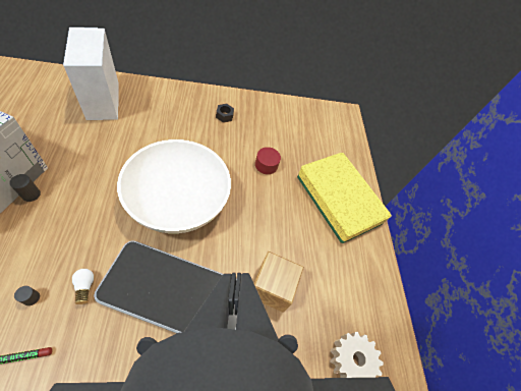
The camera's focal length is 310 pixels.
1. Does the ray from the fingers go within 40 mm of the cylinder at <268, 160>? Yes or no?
yes
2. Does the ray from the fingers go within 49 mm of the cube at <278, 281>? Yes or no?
no
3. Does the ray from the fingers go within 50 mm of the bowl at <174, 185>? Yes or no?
no
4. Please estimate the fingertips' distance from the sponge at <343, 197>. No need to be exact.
29 cm
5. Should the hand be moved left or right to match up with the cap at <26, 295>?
left
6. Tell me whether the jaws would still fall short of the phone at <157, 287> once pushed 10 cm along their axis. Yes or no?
yes
